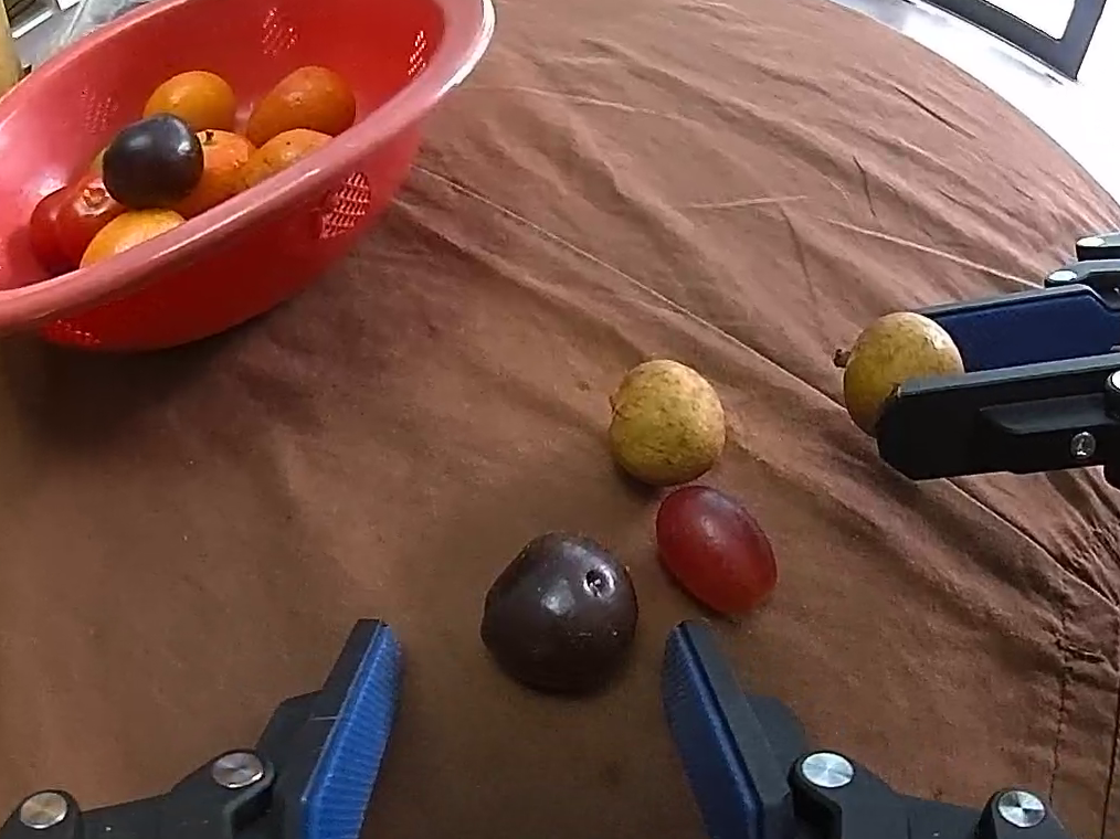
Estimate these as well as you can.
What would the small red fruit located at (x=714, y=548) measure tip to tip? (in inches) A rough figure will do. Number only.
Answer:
1
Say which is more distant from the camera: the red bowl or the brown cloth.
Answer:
red bowl
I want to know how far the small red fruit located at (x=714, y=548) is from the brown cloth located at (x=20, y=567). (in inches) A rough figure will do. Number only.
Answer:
7
